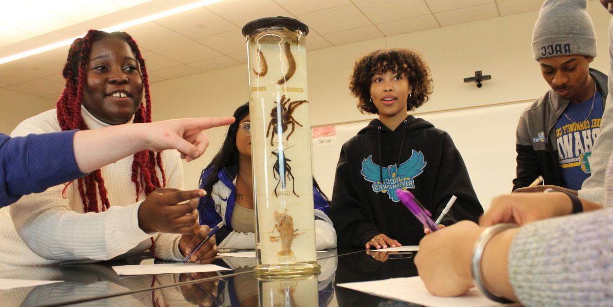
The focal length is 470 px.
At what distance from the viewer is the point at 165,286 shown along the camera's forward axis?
612mm

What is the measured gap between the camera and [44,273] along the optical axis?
2.84 ft

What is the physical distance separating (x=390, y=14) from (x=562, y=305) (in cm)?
421

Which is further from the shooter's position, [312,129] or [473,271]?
[312,129]

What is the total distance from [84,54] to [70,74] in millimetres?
94

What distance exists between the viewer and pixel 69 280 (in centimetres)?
74

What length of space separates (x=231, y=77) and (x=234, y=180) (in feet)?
13.0

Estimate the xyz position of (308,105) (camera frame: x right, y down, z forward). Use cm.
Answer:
(0, -7, 67)

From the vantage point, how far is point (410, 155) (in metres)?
1.75

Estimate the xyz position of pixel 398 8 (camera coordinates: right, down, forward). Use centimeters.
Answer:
(81, -127, 418)

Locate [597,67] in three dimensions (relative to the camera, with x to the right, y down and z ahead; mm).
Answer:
(2509, -738, 4094)

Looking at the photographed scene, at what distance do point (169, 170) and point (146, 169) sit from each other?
142 millimetres

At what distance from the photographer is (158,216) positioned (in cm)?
91

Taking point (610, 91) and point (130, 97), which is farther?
point (130, 97)

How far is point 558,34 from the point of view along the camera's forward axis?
1.81 metres

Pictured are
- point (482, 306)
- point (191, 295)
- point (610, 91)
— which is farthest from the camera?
point (610, 91)

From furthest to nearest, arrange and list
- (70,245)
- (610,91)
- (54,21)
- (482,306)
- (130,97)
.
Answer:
(54,21) → (130,97) → (610,91) → (70,245) → (482,306)

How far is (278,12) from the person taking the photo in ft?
13.5

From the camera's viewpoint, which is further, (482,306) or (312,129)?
(312,129)

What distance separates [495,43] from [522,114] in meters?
2.54

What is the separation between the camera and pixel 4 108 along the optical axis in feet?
19.6

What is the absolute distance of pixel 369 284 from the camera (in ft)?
1.76

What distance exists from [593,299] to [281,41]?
469 mm
